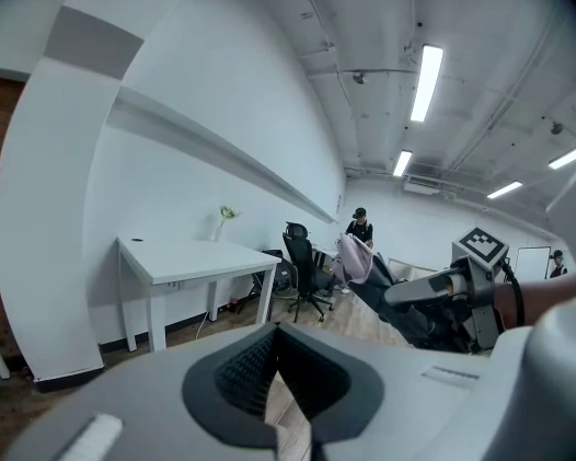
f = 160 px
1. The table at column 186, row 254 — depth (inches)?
about 27.3 inches
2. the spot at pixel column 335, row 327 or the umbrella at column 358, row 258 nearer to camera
the umbrella at column 358, row 258
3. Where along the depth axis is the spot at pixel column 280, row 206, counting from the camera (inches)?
about 83.5 inches
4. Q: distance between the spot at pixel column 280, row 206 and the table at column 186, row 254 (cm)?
about 153.9 centimeters
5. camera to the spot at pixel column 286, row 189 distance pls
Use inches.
about 85.6 inches
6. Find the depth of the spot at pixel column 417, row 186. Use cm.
about 412.0 centimeters
